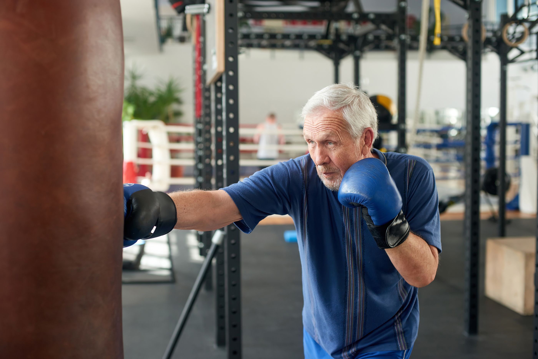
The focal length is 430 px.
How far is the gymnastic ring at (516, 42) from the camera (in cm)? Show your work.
Endpoints: (501, 34), (528, 34)
Actual size ≈ 28.2 cm
Apparent size = 528 − 501 = 27 px
Depth = focal length × actual size ÷ apparent size = 430 × 28.2 ÷ 27 = 449.1 cm
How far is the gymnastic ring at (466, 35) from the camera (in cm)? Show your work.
Endpoints: (461, 32), (486, 32)
Actual size ≈ 29.9 cm
Apparent size = 486 − 461 = 25 px
Depth = focal length × actual size ÷ apparent size = 430 × 29.9 ÷ 25 = 514.3 cm
